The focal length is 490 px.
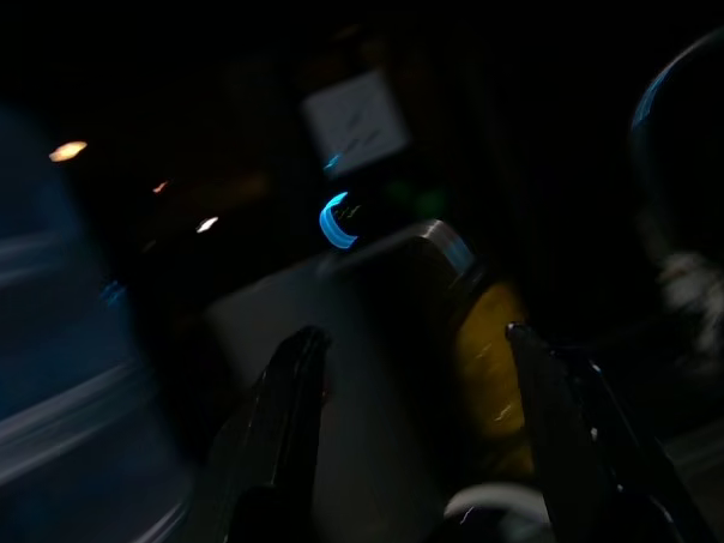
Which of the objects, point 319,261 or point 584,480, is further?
point 319,261

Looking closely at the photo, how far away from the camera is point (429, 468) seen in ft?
1.339

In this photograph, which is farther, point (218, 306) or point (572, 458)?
point (218, 306)

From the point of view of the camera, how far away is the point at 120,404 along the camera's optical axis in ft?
1.112

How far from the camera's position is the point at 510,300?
43.6 cm

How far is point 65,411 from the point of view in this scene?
30.7 cm

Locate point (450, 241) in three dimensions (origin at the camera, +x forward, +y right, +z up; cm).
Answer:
(30.7, 5.6, 1.9)

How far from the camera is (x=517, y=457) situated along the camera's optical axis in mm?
435

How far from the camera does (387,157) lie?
48.1 cm

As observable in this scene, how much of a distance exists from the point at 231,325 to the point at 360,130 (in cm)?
23.1

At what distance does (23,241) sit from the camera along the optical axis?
0.355 m

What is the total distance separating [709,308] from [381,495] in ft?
1.090

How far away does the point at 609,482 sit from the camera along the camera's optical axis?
6.4cm

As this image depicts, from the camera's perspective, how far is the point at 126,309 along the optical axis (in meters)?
0.428

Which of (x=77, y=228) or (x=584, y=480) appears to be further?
(x=77, y=228)

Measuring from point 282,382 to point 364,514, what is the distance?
1.072 feet

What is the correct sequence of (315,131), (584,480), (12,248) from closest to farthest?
(584,480) → (12,248) → (315,131)

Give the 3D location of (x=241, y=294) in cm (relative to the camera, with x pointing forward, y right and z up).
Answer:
(36.0, -8.8, -1.7)

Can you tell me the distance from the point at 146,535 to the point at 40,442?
0.088 meters

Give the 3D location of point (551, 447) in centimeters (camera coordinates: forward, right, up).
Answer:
(8.2, 3.2, -3.0)

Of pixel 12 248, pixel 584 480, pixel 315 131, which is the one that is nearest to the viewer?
pixel 584 480

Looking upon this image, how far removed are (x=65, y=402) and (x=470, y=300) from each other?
314mm

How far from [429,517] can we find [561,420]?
352mm
